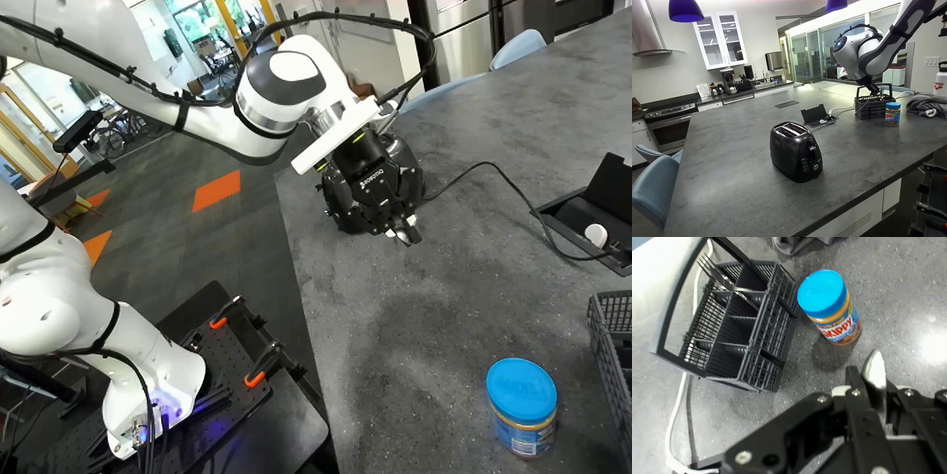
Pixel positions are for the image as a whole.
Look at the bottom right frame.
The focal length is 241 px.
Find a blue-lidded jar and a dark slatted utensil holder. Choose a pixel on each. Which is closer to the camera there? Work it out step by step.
Blue-lidded jar: at (821, 293), depth ≈ 33.3 cm
Dark slatted utensil holder: at (772, 329), depth ≈ 42.0 cm
Depths: 33.3 < 42.0
Answer: blue-lidded jar
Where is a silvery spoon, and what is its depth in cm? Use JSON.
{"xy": [875, 369], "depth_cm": 15.5}
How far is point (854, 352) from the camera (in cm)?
43.4
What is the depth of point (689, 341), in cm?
43.6
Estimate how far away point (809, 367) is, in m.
0.456
